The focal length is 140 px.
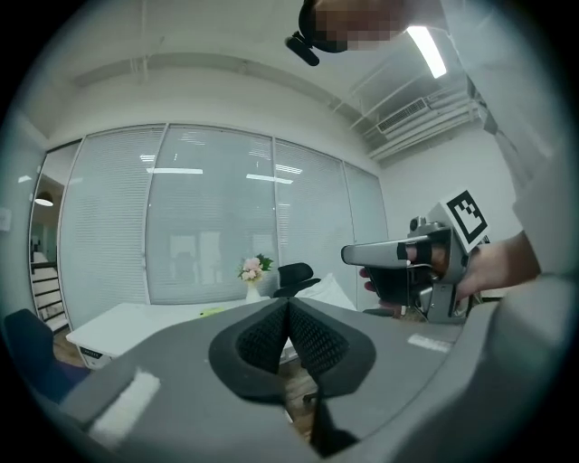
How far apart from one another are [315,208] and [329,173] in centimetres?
57.7

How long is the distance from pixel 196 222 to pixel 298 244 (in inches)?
34.70

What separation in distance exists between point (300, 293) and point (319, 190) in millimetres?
1110

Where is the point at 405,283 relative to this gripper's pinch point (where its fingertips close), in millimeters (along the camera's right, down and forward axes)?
(128, 9, 15)

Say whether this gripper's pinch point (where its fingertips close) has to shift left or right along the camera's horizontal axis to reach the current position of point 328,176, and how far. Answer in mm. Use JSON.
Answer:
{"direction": "right", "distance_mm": 484}

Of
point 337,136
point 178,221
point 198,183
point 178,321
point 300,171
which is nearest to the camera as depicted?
point 178,321

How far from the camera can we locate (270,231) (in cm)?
117.5

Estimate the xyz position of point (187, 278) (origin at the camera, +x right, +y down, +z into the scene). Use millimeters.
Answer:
(-736, 348, 828)

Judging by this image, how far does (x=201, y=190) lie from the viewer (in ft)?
3.09

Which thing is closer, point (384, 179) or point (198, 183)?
point (198, 183)

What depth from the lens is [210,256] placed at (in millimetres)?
927

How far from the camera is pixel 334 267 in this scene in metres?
1.46

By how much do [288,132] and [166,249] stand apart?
1.67 meters

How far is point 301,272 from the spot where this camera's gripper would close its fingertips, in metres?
1.06

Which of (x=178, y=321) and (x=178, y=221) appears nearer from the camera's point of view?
(x=178, y=321)

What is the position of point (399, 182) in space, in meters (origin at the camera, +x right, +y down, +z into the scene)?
(2.048, -0.896, 2.061)

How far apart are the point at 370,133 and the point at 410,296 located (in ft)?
10.40

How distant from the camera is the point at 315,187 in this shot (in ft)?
4.82

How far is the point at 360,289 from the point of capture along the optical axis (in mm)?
1632

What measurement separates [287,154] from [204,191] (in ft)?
3.00

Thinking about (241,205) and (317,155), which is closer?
(241,205)

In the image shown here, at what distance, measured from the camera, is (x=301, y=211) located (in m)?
1.34

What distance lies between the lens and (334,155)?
66.95 inches

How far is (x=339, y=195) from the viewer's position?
1643 millimetres

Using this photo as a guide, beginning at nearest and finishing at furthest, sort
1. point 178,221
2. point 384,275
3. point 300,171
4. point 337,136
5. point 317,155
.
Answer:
point 384,275 < point 178,221 < point 300,171 < point 317,155 < point 337,136

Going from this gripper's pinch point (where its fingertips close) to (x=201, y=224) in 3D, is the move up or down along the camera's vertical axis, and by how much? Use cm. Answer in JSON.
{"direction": "up", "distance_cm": 9.5}

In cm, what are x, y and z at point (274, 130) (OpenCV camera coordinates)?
(-16.4, -111.3, 132.2)
